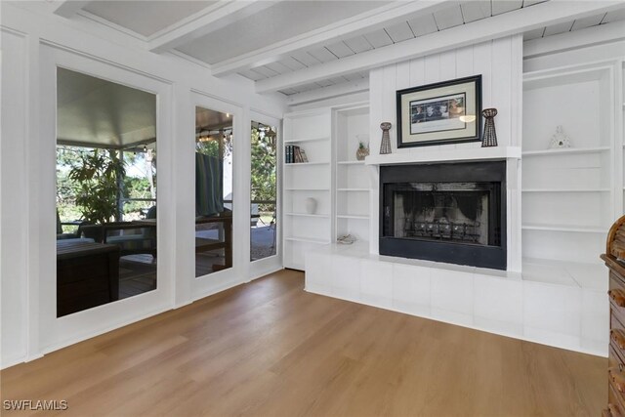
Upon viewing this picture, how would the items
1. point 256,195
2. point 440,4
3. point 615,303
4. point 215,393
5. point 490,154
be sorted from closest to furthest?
point 615,303
point 215,393
point 440,4
point 490,154
point 256,195

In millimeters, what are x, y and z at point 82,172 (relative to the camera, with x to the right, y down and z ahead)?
(-1765, -277, 2316)

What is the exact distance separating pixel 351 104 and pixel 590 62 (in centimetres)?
219

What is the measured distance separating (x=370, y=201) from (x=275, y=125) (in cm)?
182

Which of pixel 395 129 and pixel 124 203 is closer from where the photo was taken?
pixel 124 203

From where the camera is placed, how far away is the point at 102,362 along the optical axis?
1973 mm

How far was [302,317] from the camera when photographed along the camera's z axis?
8.86 feet

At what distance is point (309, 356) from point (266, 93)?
3.18 meters

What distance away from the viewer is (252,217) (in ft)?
12.8

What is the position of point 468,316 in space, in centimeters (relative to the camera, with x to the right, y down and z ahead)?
(132, 92, 255)

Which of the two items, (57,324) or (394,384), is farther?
(57,324)

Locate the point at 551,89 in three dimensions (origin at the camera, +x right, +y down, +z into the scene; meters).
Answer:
(2.25, -1.12, 2.85)

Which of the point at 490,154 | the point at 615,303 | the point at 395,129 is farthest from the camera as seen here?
the point at 395,129

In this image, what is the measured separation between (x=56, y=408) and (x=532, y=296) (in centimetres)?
312

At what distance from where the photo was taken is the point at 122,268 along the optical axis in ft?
8.46

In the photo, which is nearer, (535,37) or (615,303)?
(615,303)

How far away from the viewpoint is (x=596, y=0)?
81.4 inches

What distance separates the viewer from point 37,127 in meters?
2.04

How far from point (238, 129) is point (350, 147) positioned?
1.48m

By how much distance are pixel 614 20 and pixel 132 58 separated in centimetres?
400

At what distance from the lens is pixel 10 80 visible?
1.92 metres

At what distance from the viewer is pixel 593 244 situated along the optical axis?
2.71 meters

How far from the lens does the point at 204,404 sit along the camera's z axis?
5.22ft
